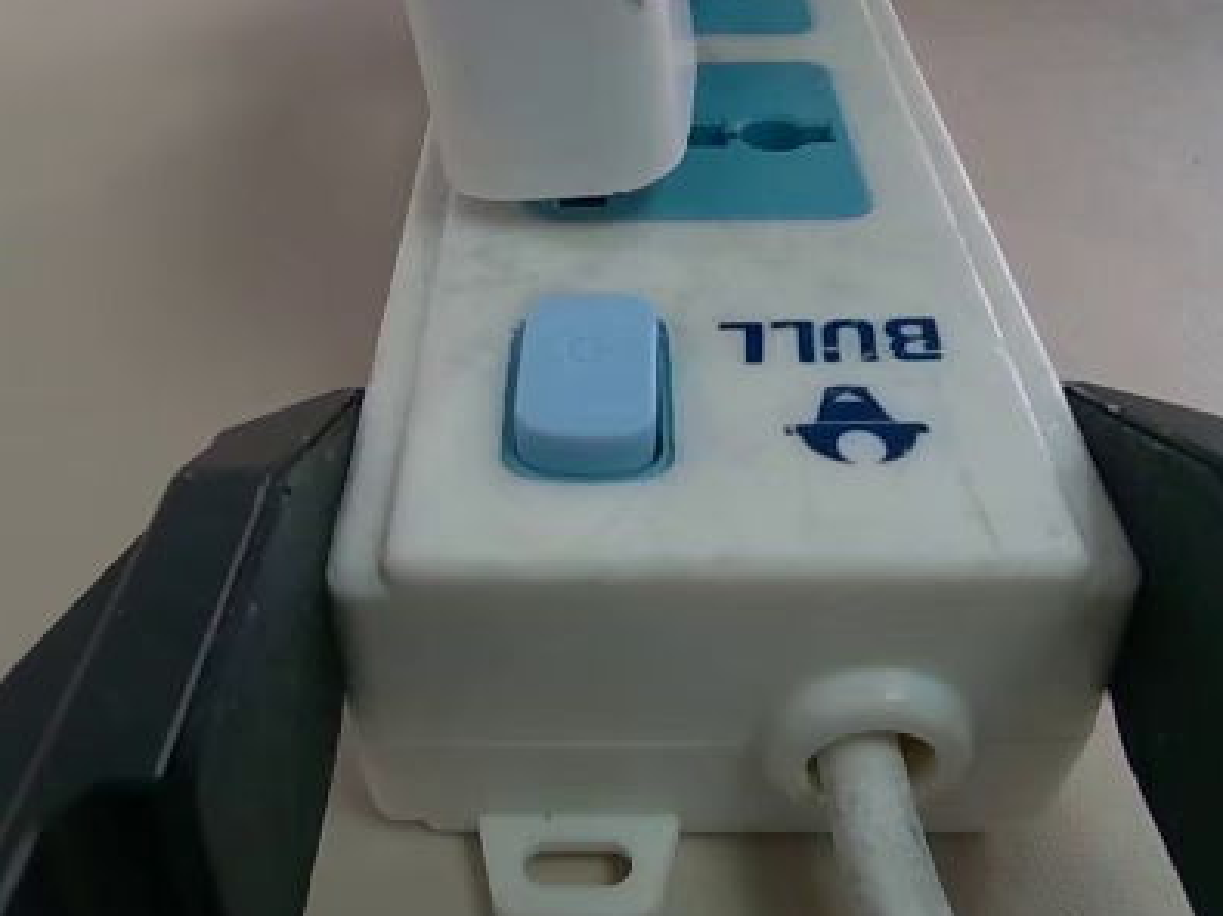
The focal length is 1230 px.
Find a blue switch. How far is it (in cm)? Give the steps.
Location: (583, 385)
Edges: (509, 386), (664, 386)
Size in the image = 664 - 509 = 155 px
Real size ≈ 1.2 cm
Distance = focal length * real size / size in the image = 1230 * 1.2 / 155 = 9.5 cm
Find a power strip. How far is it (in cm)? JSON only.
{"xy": [868, 540], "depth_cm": 8.3}
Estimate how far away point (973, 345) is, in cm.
10.2
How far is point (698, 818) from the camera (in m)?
0.10
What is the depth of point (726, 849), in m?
0.10
